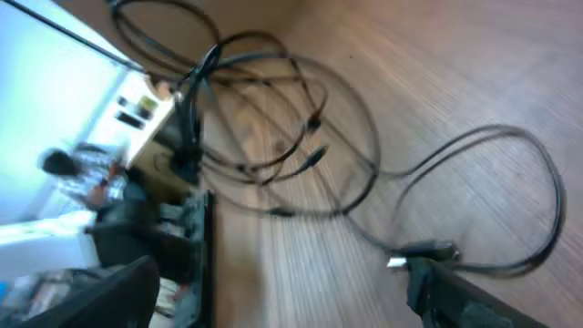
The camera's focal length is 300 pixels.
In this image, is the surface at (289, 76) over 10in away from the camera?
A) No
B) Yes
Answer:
B) Yes
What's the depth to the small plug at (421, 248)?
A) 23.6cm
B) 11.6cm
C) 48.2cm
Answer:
A) 23.6cm
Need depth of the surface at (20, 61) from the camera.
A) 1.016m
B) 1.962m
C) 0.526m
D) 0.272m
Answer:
B) 1.962m
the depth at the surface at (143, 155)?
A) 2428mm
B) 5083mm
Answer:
A) 2428mm
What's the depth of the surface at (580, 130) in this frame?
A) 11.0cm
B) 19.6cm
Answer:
B) 19.6cm
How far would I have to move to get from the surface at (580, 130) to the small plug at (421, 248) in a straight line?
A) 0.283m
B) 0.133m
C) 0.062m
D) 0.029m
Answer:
B) 0.133m
